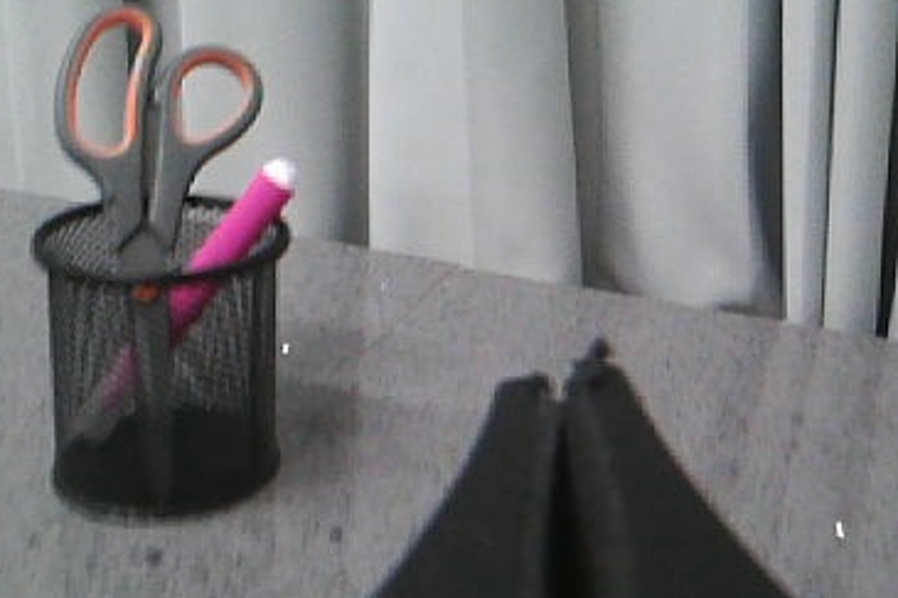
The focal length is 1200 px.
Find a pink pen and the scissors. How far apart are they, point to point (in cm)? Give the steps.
Pink pen: at (237, 235), depth ≈ 45.3 cm
Scissors: at (143, 173), depth ≈ 47.1 cm
Difference in the image plane ≈ 4.7 cm
Depth difference = 47.1 − 45.3 = 1.8 cm
Distance = √(difference in the image plane² + depth difference²) = √(4.7² + 1.8²) = 5.0 cm
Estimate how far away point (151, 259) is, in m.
0.456
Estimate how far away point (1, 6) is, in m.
0.713
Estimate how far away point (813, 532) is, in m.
0.455
